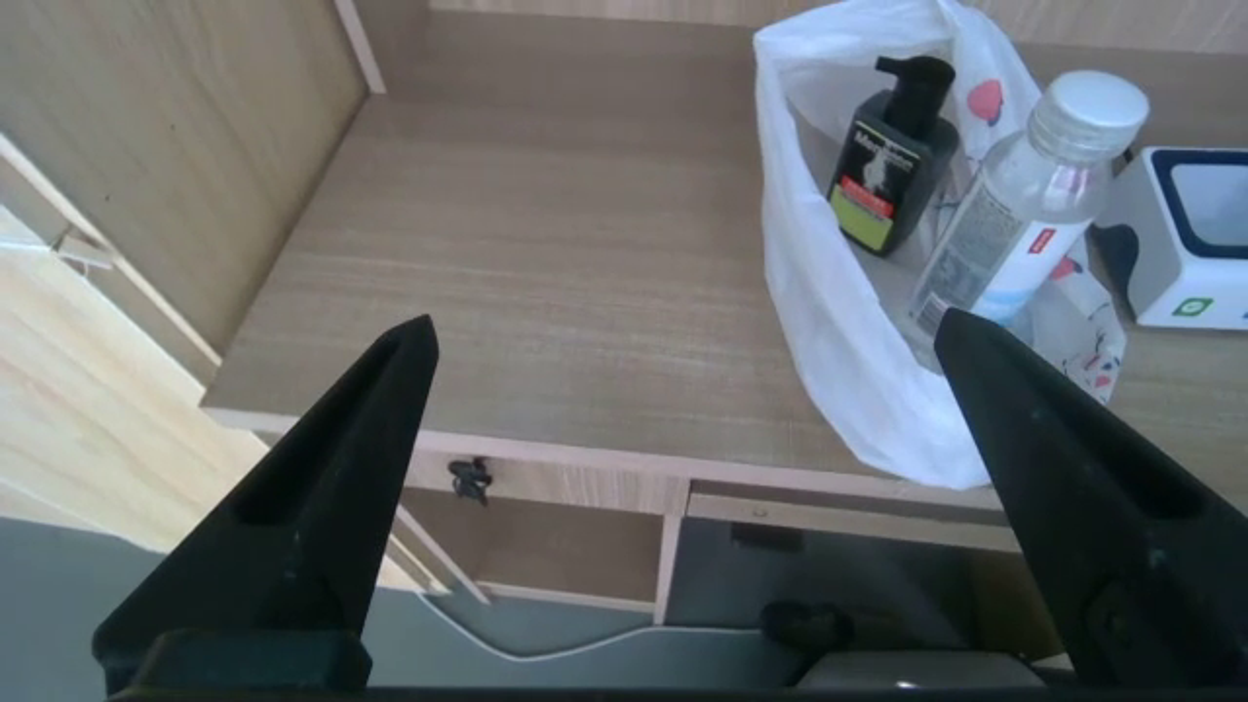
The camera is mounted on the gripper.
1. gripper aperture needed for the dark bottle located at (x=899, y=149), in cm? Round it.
Around 7 cm, I'd say.
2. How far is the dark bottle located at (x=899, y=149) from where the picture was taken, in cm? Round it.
Around 41 cm.
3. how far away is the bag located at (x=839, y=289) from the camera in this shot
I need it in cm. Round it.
About 34 cm.
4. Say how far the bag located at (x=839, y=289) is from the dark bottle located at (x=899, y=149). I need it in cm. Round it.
I get 14 cm.
